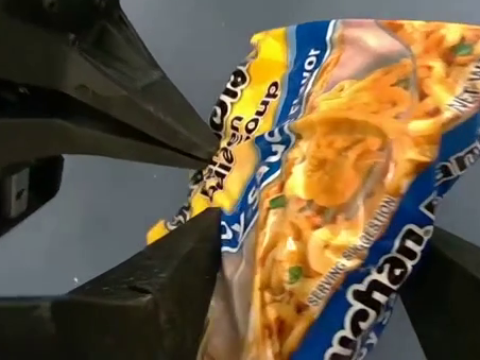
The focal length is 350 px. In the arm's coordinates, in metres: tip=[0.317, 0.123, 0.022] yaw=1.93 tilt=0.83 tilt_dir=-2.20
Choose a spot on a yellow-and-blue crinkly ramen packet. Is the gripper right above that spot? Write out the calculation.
Yellow-and-blue crinkly ramen packet: at (363, 106)
Going straight down, the gripper lands at: (310, 225)
Error right in the picture ≈ 0.024 m
Error up in the picture ≈ 0.029 m
Picture right, in the arm's axes = (cos(yaw), sin(yaw)) = (cos(1.93), sin(1.93)) = (-0.352, 0.936)
Picture up, in the arm's axes = (-sin(yaw), cos(yaw)) = (-0.936, -0.352)
Move = error right × picture right + error up × picture up = 0.024 × (-0.352, 0.936) + 0.029 × (-0.936, -0.352) = (-0.036, 0.012) m
Target = tip + move = (0.317, 0.123) + (-0.036, 0.012) = (0.281, 0.135) m
Length of the move = √((-0.036)² + 0.012²) = 0.038 m
Lined up (within 0.02 m)? 0.038 ≥ 0.02, so no
